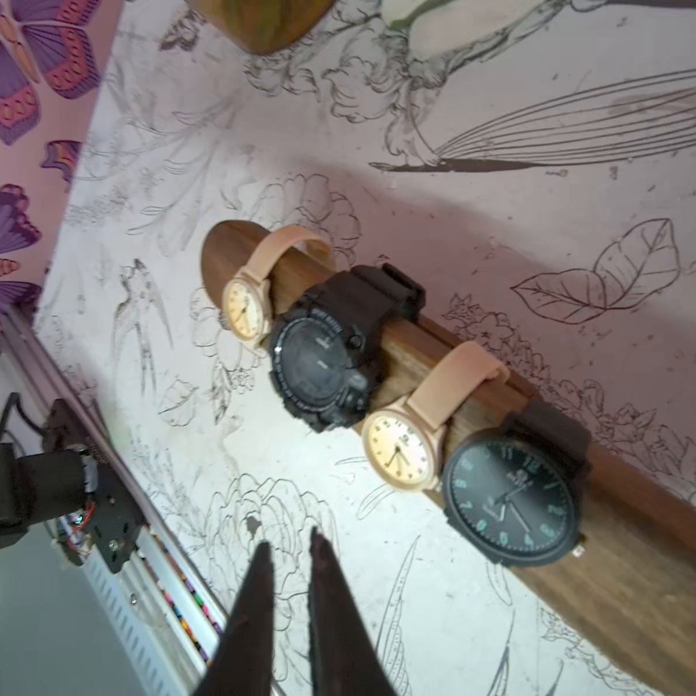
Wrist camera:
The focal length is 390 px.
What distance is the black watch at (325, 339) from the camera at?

Approx. 159 mm.

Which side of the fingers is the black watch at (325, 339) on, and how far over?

Right 13 mm.

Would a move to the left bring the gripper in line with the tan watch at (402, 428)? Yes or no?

No.

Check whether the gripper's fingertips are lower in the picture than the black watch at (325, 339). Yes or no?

Yes.

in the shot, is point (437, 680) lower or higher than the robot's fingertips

Lower.

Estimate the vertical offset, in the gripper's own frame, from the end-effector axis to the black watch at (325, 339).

Up 17 mm.

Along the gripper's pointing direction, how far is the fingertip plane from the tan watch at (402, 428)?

Approx. 57 mm.

